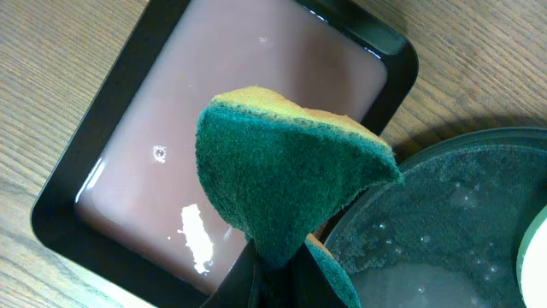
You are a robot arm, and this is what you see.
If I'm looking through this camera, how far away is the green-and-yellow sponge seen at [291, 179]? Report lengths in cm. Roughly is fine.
7 cm from the camera.
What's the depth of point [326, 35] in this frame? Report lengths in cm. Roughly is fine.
Around 23 cm.
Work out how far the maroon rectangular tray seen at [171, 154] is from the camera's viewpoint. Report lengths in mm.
238 mm from the camera.
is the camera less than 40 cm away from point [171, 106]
Yes
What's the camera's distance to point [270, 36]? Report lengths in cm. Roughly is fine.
Looks like 23 cm.
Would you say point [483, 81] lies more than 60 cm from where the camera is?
No
